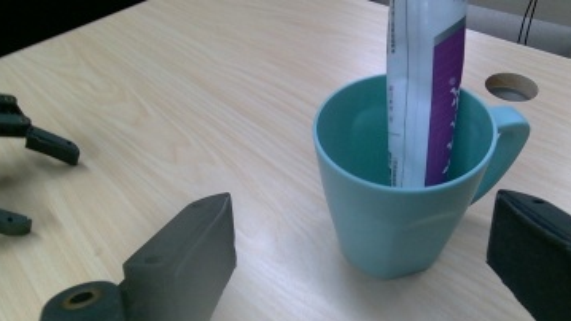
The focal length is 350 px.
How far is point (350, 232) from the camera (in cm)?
18.9
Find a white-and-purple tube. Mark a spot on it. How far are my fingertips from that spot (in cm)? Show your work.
Where the fingertips would meet: at (359, 210), depth ≈ 11.2 cm
White-and-purple tube: at (427, 21), depth ≈ 15.7 cm
Forward = object depth − fingertip depth = 15.7 − 11.2 = 4.5 cm
Right of the fingertips ≈ 3.5 cm
Down from the fingertips ≈ -8.4 cm
Straight-line distance = √(forward² + right² + down²) = √(4.5² + 3.5² + (-8.4)²) = 10.2 cm
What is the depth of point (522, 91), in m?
0.36
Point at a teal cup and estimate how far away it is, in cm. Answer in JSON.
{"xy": [396, 223], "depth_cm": 16.0}
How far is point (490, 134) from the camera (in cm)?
16.4
